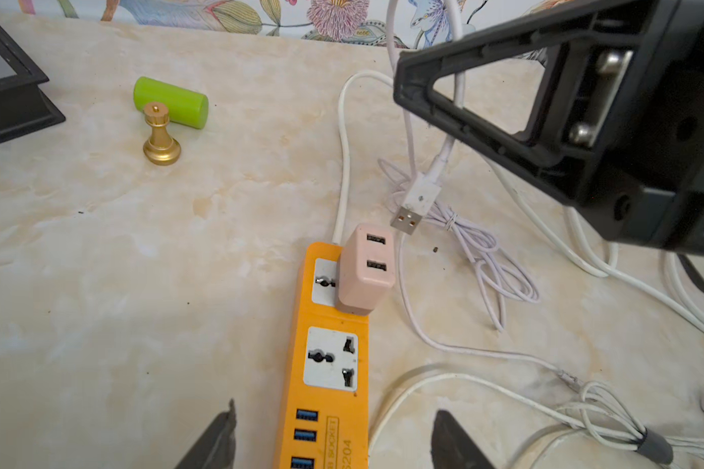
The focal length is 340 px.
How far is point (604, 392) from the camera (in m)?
0.263
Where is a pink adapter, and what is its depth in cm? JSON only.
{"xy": [367, 271], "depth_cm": 19.7}
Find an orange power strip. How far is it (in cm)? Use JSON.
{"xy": [354, 468], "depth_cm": 18.1}
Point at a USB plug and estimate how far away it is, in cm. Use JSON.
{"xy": [410, 211], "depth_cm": 15.3}
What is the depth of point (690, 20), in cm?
8.7
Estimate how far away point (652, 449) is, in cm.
25.1
